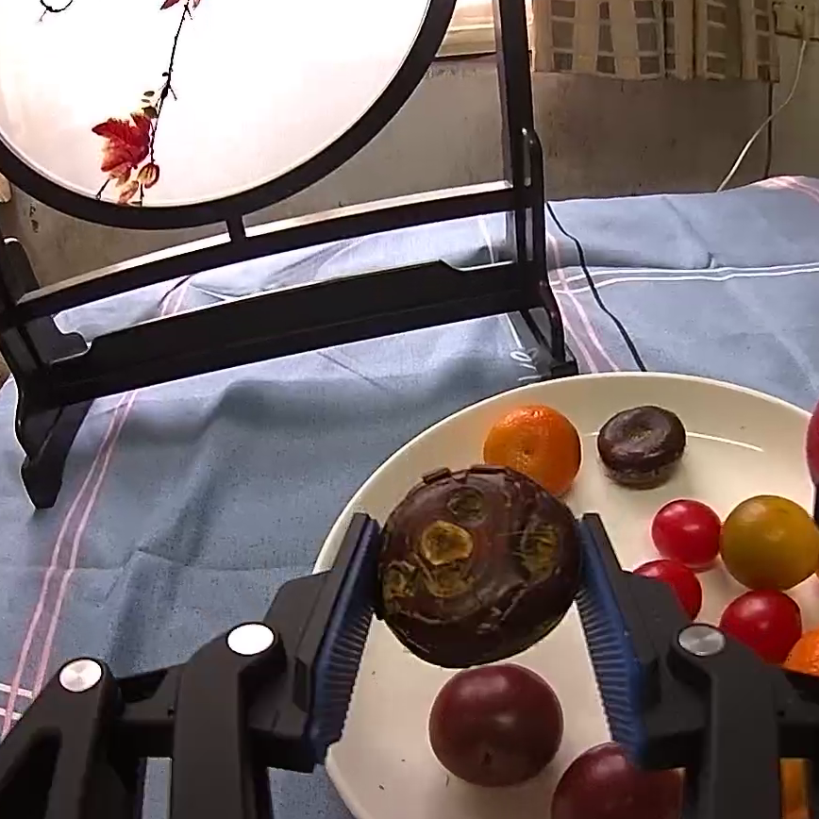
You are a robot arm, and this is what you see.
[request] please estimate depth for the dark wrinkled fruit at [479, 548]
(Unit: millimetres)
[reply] 104 mm
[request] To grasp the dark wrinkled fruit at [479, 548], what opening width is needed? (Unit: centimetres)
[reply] 3.8 cm
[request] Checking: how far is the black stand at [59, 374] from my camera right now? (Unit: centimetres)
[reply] 32.5 cm
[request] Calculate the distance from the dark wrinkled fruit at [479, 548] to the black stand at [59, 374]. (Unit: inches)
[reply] 14.3 in
